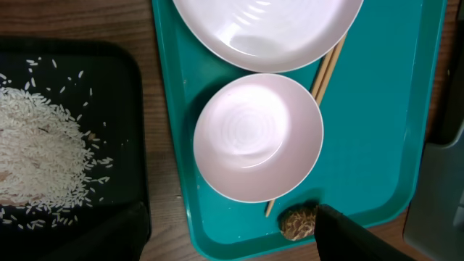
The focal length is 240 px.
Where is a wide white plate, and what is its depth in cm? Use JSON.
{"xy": [270, 35], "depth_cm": 22.6}
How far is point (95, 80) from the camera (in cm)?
20.7
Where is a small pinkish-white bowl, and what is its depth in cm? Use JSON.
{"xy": [258, 136], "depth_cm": 24.8}
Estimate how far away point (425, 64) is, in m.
0.271
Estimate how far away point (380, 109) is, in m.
0.284
